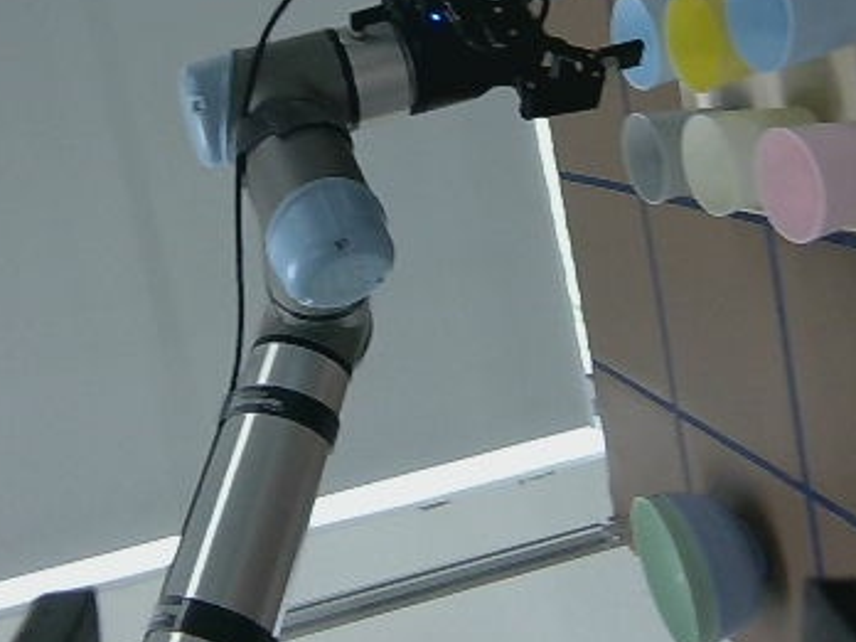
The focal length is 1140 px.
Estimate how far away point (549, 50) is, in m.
0.781
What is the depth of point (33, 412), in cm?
236.7
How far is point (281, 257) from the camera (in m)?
0.685
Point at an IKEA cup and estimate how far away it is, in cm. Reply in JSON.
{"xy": [827, 175], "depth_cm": 70.4}
